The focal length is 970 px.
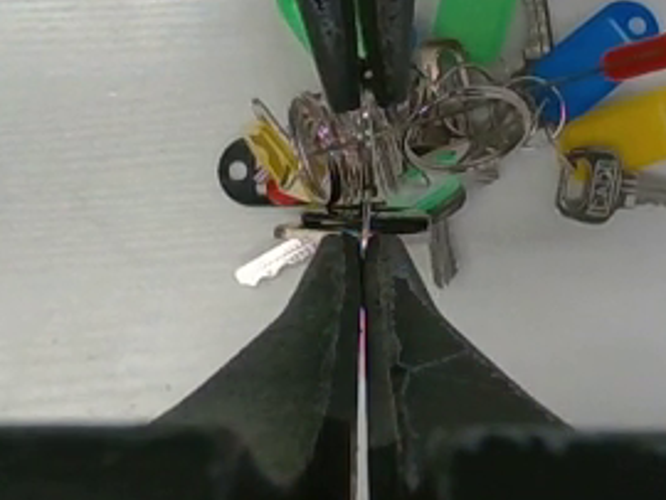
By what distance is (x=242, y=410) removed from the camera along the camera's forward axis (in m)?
0.083

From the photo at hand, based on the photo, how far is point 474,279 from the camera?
0.302m

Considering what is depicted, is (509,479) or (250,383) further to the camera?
(250,383)

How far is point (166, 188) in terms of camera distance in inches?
11.79

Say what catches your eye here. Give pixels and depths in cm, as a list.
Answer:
- bare silver key (642, 193): 29.6 cm

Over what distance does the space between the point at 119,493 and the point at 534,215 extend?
275mm

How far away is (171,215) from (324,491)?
10.30 inches

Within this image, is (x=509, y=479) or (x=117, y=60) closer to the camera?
(x=509, y=479)

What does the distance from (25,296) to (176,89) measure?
0.258 feet

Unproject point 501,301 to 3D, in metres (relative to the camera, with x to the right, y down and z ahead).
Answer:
(0.053, 0.016, 0.302)

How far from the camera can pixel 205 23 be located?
0.295m

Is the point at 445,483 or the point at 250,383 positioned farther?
the point at 250,383

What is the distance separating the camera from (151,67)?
296 mm

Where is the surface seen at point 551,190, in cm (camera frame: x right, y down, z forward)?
(6.8, -1.9, 29.9)

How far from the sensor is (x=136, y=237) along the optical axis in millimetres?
301

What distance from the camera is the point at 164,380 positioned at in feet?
1.000

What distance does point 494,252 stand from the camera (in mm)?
301

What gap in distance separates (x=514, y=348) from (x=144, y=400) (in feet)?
0.379
